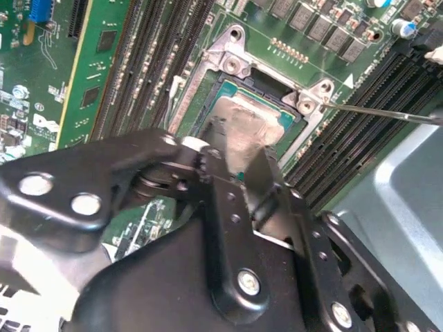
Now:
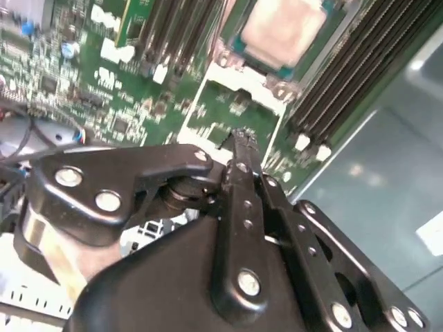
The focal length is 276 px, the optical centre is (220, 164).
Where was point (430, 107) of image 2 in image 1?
[392, 234]
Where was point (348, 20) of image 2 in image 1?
[310, 129]
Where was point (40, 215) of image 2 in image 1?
on the gripper
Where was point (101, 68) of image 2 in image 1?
hidden
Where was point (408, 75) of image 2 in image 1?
[376, 180]
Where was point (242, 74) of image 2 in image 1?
hidden
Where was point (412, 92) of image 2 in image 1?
[378, 205]
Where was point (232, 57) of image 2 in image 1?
hidden
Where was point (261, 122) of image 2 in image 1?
hidden
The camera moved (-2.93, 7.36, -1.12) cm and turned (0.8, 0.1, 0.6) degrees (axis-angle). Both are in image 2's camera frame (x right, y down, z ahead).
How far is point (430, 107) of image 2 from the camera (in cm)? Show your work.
In image 1: (392, 234)
Lens distortion: small
With the camera's turn undone = (392, 234) rotated by (-0.8, -0.1, -0.6) degrees = (393, 236)
Disparity in y = 236 - 107 = 129 px
Pixels from centre = 236 - 164 = 72 px
Depth = (focal length · move down - pixels from centre · move ahead) / disparity = (276 · 7.36 - 72 · (-1.12)) / 129 = (2031.36 - (-80.64)) / 129 = 2112 / 129 = 16.4 cm
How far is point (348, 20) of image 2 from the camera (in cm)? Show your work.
In image 1: (310, 129)
Lens distortion: small
With the camera's turn undone = (310, 129) rotated by (-0.8, -0.1, -0.6) degrees = (309, 132)
Disparity in y = 132 - 20 = 112 px
Pixels from centre = 132 - 164 = -32 px
Depth = (focal length · move down - pixels from centre · move ahead) / disparity = (276 · 7.36 - (-32) · (-1.12)) / 112 = (2031.36 - 35.84) / 112 = 1995.52 / 112 = 17.8 cm
